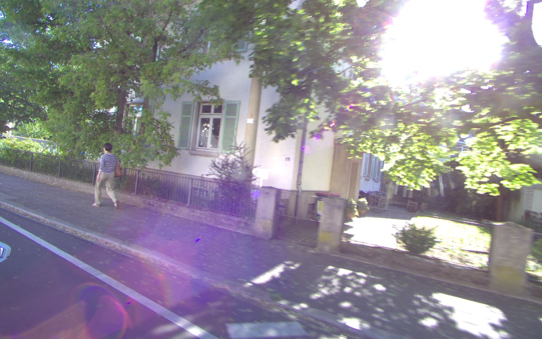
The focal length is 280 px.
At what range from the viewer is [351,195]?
12.9 metres

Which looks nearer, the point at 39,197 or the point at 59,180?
the point at 39,197

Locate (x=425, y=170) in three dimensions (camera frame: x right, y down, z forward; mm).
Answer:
(3697, -158, 6711)

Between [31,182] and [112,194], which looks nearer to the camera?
[112,194]

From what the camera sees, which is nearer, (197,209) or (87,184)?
(197,209)

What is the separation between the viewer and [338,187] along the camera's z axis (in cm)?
1115

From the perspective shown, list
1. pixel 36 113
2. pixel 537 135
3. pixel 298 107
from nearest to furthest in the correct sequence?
pixel 298 107
pixel 537 135
pixel 36 113

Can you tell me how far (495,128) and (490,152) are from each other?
3.89 meters

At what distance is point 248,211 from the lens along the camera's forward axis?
710 centimetres

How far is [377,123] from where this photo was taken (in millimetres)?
5068

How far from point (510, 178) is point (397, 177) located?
2622 mm

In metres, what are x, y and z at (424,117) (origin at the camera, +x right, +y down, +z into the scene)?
(2.43, -0.92, 4.44)

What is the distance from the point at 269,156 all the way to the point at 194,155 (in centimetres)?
315

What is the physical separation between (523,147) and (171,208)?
8953mm

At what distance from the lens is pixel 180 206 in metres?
7.53

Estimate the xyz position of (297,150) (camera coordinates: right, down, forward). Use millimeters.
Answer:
(770, -763, 8378)

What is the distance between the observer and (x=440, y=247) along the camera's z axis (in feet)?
18.0

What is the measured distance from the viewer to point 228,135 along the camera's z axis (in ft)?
30.9

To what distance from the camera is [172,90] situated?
20.1 ft

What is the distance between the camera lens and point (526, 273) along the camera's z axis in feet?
14.0

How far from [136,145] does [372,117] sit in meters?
6.79

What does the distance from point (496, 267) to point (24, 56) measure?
11.0 meters

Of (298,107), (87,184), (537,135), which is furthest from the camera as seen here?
(87,184)
